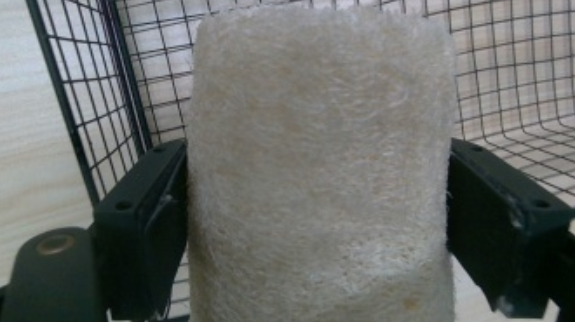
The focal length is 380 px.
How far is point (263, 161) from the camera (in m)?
0.070
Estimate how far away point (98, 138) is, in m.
0.187
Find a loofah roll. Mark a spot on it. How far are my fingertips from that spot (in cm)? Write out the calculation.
Where the fingertips would meet: at (311, 161), depth ~ 11.2 cm
Loofah roll: at (324, 103), depth ~ 6.7 cm
Ahead = object depth - fingertip depth = 6.7 - 11.2 = -4.5 cm
Right of the fingertips ~ -0.2 cm
Down from the fingertips ~ -1.3 cm
Total distance = sqrt(ahead**2 + right**2 + down**2) = sqrt((-4.5)**2 + (-0.2)**2 + (-1.3)**2) = 4.7 cm
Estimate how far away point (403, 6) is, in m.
0.204
